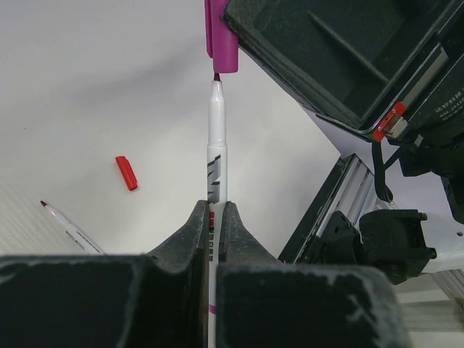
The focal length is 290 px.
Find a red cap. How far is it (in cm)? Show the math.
Pixel: (127, 173)
Edges: (120, 156), (134, 189)
Size in the image = √((134 - 120)² + (189 - 156)²) = 36 px
Physical size ≈ 4.3 cm
Distance = focal length × physical size / size in the image = 290 × 4.3 / 36 = 34.6 cm
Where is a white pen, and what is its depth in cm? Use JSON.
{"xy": [217, 138], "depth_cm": 13.4}
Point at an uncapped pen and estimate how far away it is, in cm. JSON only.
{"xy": [69, 228], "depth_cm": 28.0}
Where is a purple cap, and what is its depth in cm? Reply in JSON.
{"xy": [222, 36], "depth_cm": 11.8}
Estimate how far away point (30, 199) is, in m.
0.272
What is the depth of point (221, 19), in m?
0.114
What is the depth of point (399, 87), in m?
0.127
